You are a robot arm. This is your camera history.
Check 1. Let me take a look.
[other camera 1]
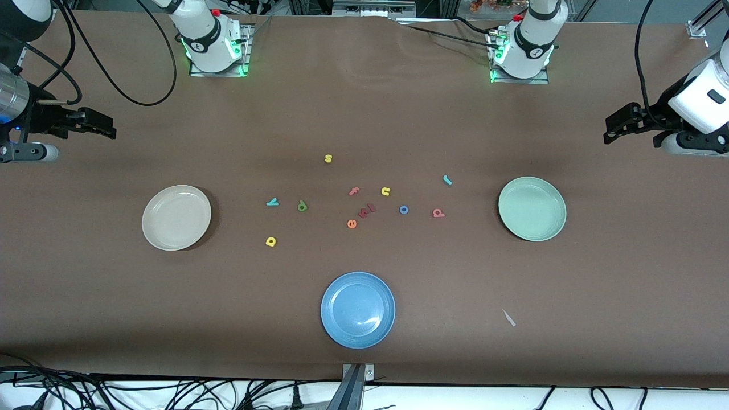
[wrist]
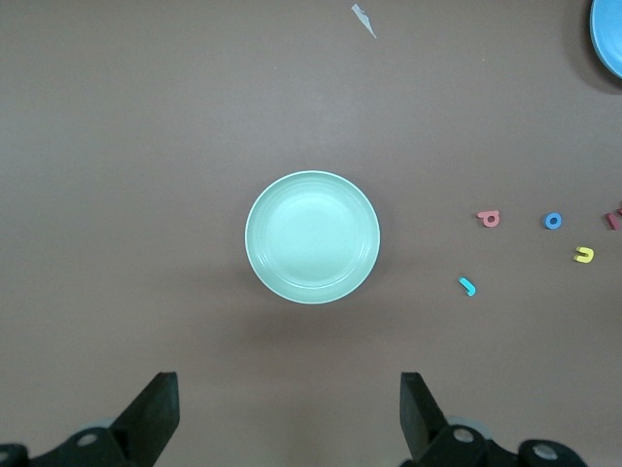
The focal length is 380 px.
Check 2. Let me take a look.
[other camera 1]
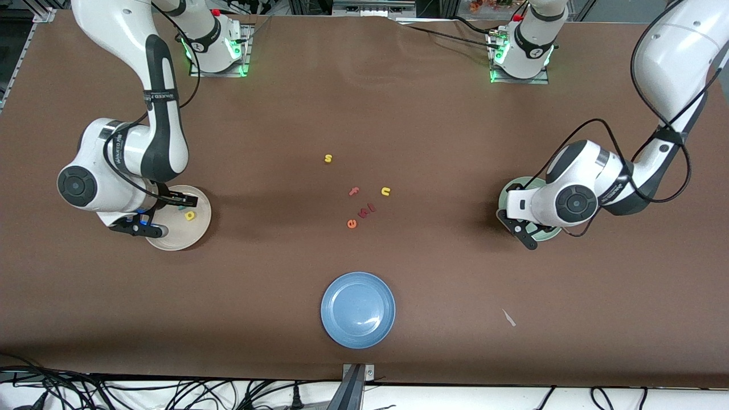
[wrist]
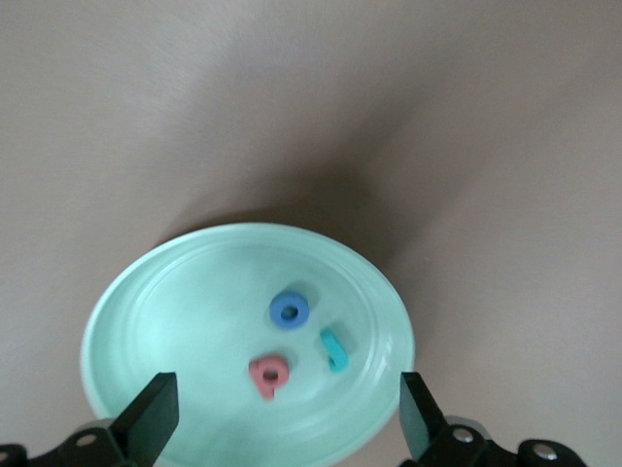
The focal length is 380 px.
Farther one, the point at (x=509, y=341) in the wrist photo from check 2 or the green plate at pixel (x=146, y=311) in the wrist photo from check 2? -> the point at (x=509, y=341) in the wrist photo from check 2
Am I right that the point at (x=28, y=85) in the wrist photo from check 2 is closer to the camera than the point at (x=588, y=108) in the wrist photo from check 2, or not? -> yep
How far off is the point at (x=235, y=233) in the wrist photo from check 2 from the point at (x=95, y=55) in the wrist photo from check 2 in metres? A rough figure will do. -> 0.11 meters
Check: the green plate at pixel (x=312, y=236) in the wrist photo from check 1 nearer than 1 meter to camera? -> yep
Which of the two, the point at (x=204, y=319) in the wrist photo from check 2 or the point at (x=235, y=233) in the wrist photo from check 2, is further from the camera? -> the point at (x=204, y=319) in the wrist photo from check 2
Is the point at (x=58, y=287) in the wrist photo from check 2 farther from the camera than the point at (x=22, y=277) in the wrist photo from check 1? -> nope
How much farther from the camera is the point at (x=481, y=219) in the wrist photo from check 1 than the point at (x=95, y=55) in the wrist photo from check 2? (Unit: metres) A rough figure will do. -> 0.40 meters
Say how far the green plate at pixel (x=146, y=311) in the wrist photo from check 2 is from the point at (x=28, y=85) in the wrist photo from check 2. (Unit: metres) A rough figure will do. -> 0.13 meters
